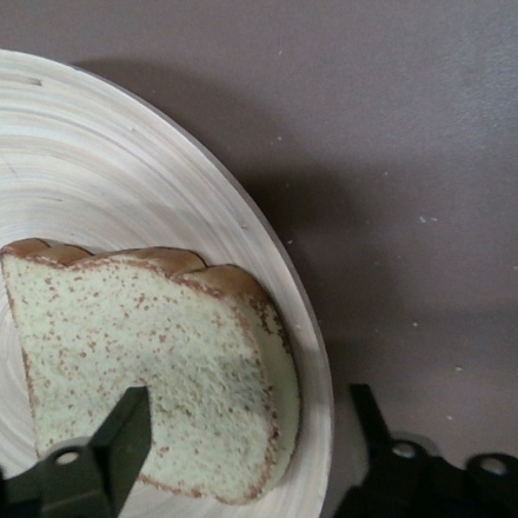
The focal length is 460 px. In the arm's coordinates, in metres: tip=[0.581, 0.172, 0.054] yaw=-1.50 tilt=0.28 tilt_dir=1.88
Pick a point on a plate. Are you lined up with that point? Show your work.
Plate: pixel (20, 146)
Spot straight below the gripper: (257, 387)
Offset right in the image ~ -0.116 m
Offset up in the image ~ 0.092 m
Image right, in the arm's axes = (cos(yaw), sin(yaw)) = (cos(-1.50), sin(-1.50)) = (0.071, -0.997)
Image up, in the arm's axes = (-sin(yaw), cos(yaw)) = (0.997, 0.071)
Move = offset right * image right + offset up * image up = -0.116 * (0.071, -0.997) + 0.092 * (0.997, 0.071) = (0.083, 0.122) m
Target = tip + move = (0.581, 0.172) + (0.083, 0.122) = (0.664, 0.294) m
Distance to move = sqrt(0.083**2 + 0.122**2) = 0.148 m
Lined up (within 0.02 m)? 0.148 >= 0.02, so no
